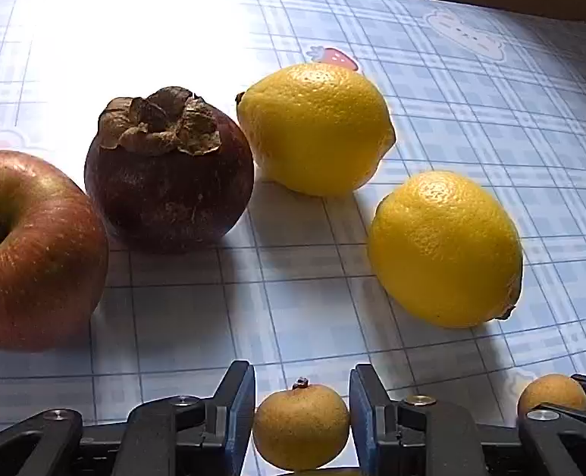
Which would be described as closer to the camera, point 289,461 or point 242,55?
point 289,461

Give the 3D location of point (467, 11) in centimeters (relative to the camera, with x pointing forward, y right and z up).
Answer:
(44.0, 14.8, 19.3)

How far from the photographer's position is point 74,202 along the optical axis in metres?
0.158

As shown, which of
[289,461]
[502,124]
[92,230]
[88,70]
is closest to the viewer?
[289,461]

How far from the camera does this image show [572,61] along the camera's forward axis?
0.441 metres

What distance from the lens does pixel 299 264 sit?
0.770 ft

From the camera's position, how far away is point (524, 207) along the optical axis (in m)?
0.298

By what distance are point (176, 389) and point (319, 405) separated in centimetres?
6.9

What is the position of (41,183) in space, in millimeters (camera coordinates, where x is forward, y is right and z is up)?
(154, -74, 16)

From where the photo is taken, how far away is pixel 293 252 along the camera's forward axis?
0.237 metres

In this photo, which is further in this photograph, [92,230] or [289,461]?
[92,230]

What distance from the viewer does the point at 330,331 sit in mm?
220

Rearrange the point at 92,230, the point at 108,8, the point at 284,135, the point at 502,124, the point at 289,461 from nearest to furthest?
the point at 289,461, the point at 92,230, the point at 284,135, the point at 108,8, the point at 502,124

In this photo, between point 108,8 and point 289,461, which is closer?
point 289,461

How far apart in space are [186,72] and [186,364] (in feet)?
0.535

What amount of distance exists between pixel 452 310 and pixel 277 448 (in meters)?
0.099

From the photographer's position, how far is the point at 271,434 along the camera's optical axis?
0.451 feet

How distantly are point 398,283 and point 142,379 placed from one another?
10.1cm

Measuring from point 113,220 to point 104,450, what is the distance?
112 millimetres

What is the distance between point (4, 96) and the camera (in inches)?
9.67

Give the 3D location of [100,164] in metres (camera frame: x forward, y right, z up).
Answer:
(0.186, -0.066, 0.025)

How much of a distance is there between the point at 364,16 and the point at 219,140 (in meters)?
0.238

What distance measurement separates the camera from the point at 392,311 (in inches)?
9.16
